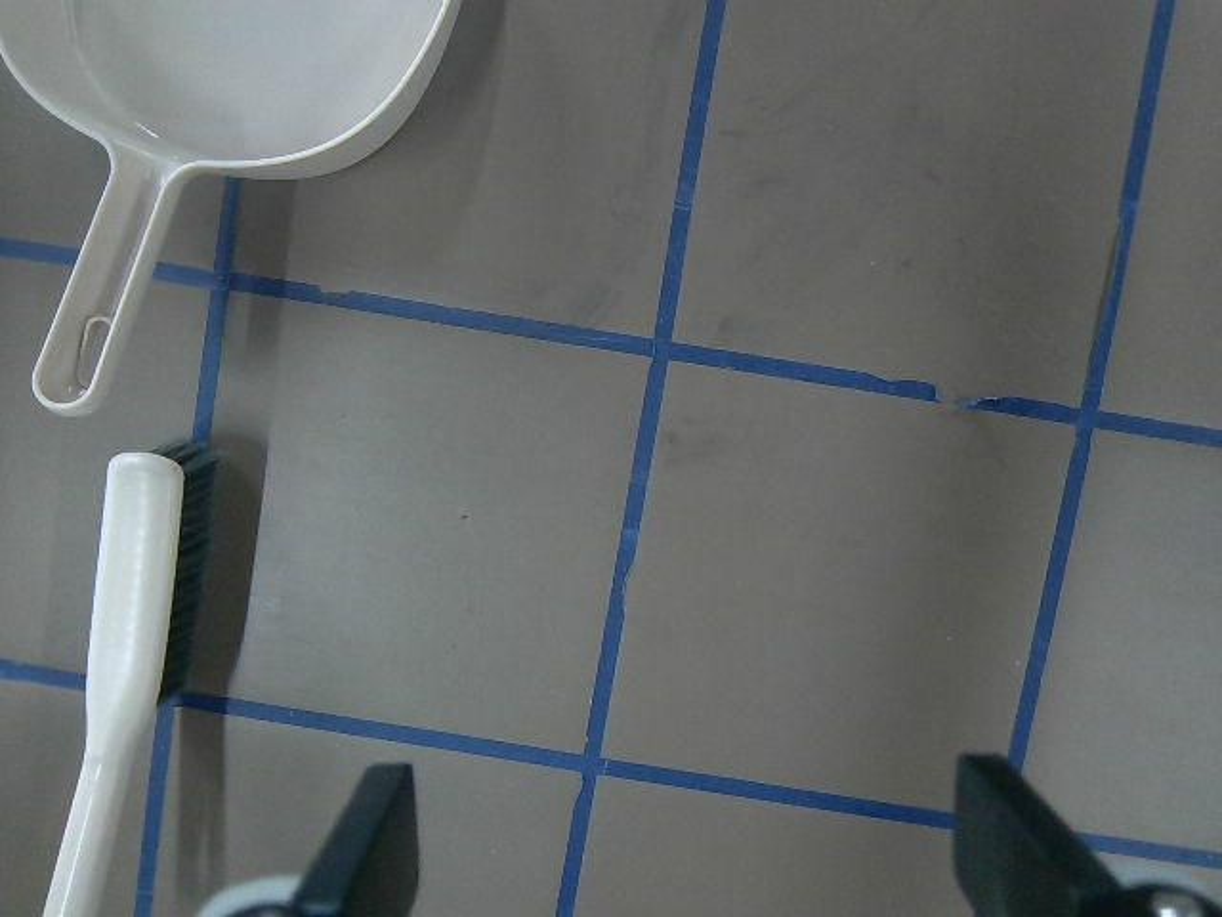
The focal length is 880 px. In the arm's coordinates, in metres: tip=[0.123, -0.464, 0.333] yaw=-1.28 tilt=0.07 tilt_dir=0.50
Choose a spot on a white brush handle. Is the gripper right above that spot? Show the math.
White brush handle: at (138, 553)
Going straight down, the gripper lands at: (648, 549)
Error right in the picture ~ -0.257 m
Error up in the picture ~ 0.009 m
Picture right, in the arm's axes = (cos(yaw), sin(yaw)) = (cos(-1.28), sin(-1.28)) = (0.287, -0.958)
Picture up, in the arm's axes = (-sin(yaw), cos(yaw)) = (0.958, 0.287)
Move = error right * picture right + error up * picture up = -0.257 * (0.287, -0.958) + 0.009 * (0.958, 0.287) = (-0.065, 0.249) m
New position = tip + move = (0.123, -0.464) + (-0.065, 0.249) = (0.058, -0.215) m
Length of the move = sqrt((-0.065)**2 + 0.249**2) = 0.257 m
Lined up (within 0.02 m)? 0.257 >= 0.02, so no
